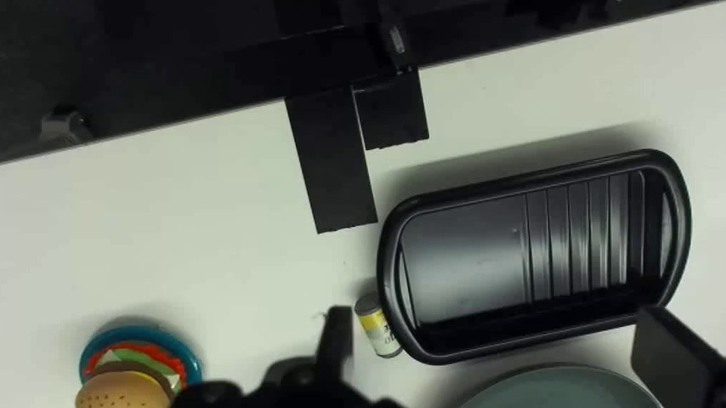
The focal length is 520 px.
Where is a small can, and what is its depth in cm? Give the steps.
Position in the image: (368, 310)
Opposite edges: (363, 296), (390, 357)
Apparent size = sqrt((390 - 363)**2 + (357 - 296)**2) = 67 px
Physical size ~ 5.7 cm
Distance = focal length * physical size / apparent size = 520 * 5.7 / 67 = 44.2 cm
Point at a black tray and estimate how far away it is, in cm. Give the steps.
Position in the image: (526, 258)
Opposite edges: (379, 290), (690, 225)
Apparent size = sqrt((690 - 379)**2 + (290 - 225)**2) = 318 px
Physical size ~ 25.5 cm
Distance = focal length * physical size / apparent size = 520 * 25.5 / 318 = 41.7 cm
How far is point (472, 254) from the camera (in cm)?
43.8
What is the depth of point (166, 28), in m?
1.02
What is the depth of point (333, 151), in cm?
39.8
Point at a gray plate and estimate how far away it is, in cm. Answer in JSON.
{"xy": [561, 402], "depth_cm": 51.2}
